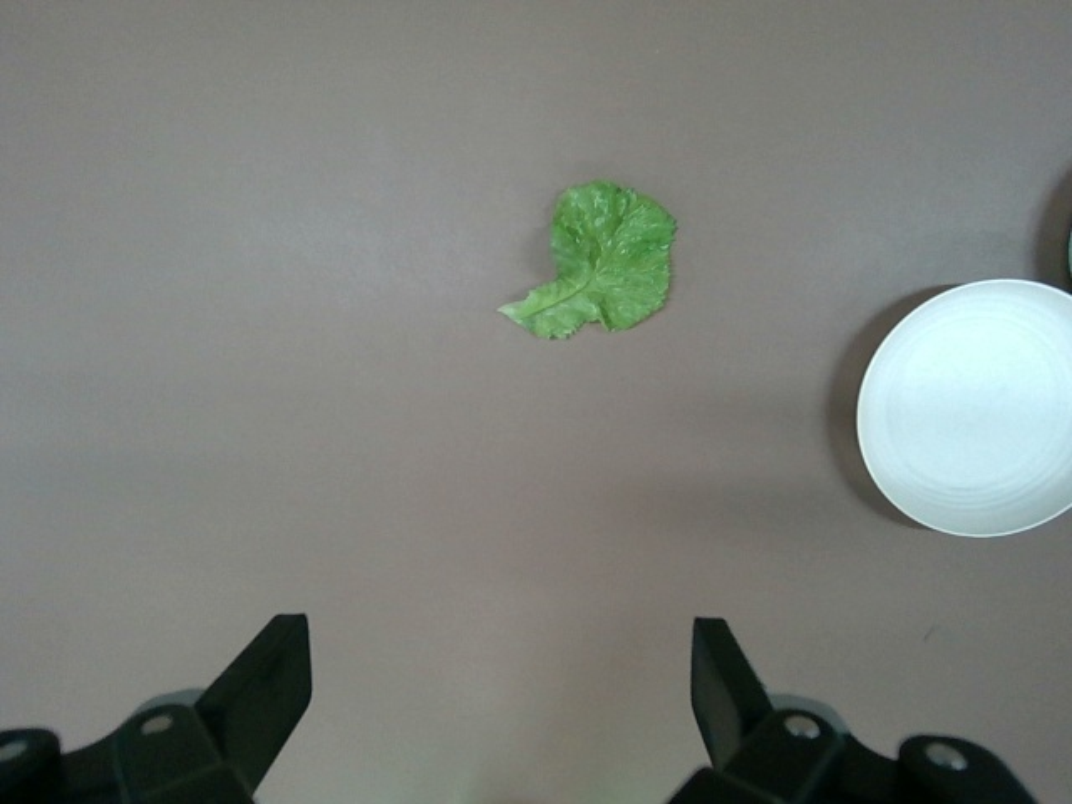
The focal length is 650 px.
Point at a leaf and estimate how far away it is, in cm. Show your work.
Pixel: (612, 235)
Endpoints: (565, 337), (642, 194)
Apparent span = √((642 − 565)² + (337 − 194)²) = 162 px
True span ≈ 14.2 cm
Depth = focal length × true span / apparent span = 650 × 14.2 / 162 = 57.0 cm
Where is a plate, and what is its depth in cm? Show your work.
Pixel: (965, 392)
Endpoints: (963, 285), (963, 535)
Apparent span = 535 − 285 = 250 px
True span ≈ 21.9 cm
Depth = focal length × true span / apparent span = 650 × 21.9 / 250 = 56.9 cm
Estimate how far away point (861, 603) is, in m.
0.616
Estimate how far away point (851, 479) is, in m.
0.600
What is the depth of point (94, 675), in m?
0.684
